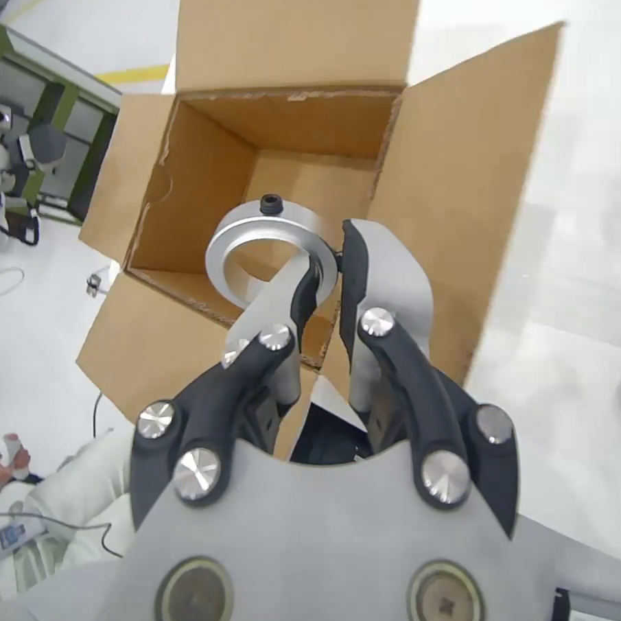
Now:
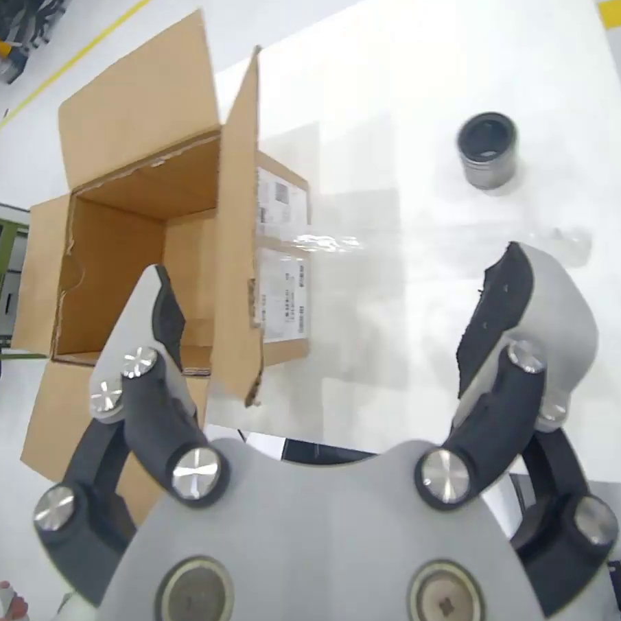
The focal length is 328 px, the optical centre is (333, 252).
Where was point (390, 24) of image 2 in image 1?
[609, 4]
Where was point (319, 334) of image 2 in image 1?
hidden
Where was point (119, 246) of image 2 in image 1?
[210, 166]
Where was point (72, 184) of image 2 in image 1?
[180, 86]
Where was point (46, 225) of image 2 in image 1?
[139, 122]
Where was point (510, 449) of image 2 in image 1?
on the gripper
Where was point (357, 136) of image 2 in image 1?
hidden
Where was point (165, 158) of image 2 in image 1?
[311, 95]
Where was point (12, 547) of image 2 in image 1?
[16, 383]
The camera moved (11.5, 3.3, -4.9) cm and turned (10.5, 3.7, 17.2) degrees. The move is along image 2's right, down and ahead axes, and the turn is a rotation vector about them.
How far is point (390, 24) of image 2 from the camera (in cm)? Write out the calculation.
In image 1: (609, 4)
Lens distortion: too large to triangulate
Estimated depth ≈ 43.5 cm
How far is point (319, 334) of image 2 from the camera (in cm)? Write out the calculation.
In image 1: hidden, so can't triangulate
Estimated depth ≈ 41.7 cm
